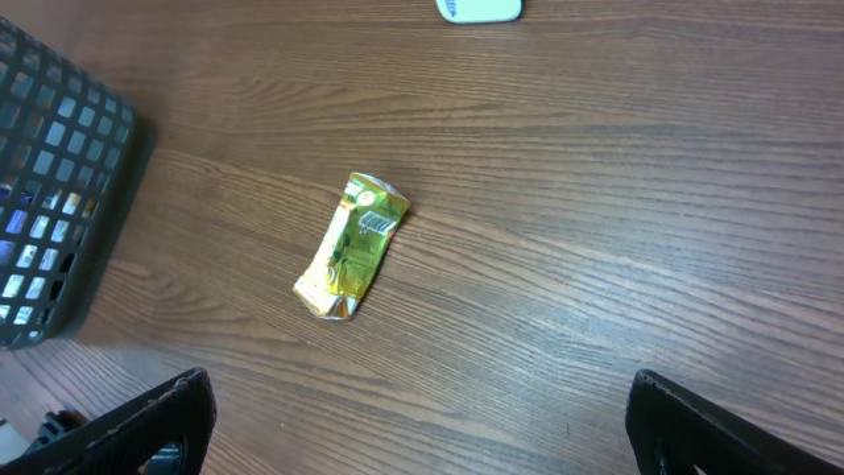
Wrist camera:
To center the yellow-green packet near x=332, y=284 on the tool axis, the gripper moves 7.8 cm left and 12.9 cm down.
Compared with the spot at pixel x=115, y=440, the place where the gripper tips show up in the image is higher.
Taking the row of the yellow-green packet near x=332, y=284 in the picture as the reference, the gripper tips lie below it.
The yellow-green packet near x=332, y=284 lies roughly 30.1 cm from the fingertips.
